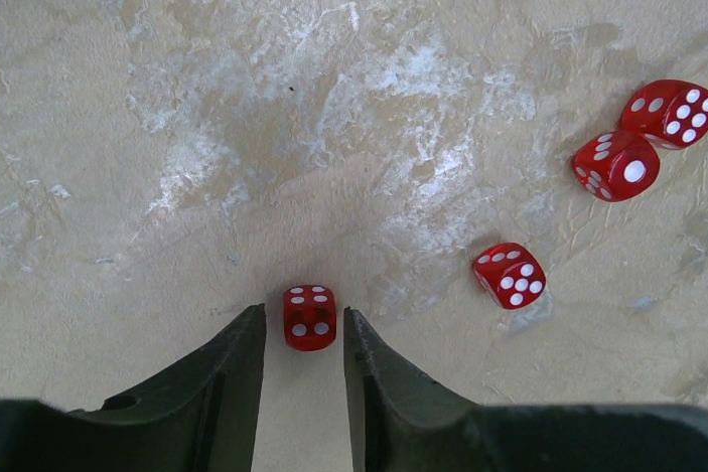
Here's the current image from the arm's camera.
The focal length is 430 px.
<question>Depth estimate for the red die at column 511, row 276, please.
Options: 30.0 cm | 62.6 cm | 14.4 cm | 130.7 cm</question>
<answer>14.4 cm</answer>
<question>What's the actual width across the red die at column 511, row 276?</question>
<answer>1.8 cm</answer>
